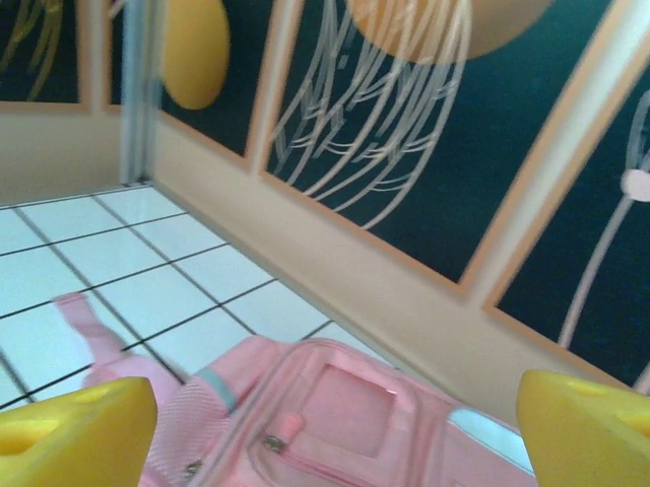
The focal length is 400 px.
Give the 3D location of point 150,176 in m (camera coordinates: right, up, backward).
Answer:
(-0.322, 0.133, -0.740)

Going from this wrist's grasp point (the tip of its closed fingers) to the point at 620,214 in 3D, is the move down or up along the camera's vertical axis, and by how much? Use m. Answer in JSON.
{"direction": "up", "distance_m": 0.063}

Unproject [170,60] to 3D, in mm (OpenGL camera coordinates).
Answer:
(-247, 299, -635)

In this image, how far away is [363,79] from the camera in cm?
45.2

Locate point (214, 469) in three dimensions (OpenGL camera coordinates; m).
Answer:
(-0.073, -0.146, -0.263)

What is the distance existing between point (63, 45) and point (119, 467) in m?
0.669

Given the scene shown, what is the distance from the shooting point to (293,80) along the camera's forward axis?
0.508m

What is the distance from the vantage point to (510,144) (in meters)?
0.380

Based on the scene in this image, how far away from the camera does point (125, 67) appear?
0.635m

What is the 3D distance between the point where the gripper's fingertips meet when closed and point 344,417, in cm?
25.6

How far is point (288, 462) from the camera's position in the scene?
28.0 centimetres

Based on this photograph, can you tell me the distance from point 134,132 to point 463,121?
0.552m

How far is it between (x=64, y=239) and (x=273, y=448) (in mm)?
392

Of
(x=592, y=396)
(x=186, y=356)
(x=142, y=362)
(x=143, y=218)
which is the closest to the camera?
(x=592, y=396)

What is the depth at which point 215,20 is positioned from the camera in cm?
56.1

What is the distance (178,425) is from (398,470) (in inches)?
6.53

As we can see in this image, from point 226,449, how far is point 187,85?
21.55 inches

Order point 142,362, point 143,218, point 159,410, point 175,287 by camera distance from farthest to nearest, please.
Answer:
1. point 143,218
2. point 175,287
3. point 142,362
4. point 159,410

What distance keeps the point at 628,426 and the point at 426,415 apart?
0.307 meters

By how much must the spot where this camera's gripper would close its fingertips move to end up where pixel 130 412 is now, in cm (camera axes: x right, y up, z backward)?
(-4.3, 0.0, 1.0)

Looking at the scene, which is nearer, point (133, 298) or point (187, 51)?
point (133, 298)

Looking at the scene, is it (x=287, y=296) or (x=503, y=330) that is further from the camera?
(x=287, y=296)

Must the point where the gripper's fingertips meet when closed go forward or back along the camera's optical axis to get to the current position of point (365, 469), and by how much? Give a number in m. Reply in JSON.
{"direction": "forward", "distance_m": 0.197}

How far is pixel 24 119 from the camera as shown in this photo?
0.565 m

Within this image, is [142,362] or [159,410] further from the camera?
[142,362]

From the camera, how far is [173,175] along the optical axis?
699 mm

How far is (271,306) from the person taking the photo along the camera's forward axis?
0.500 metres
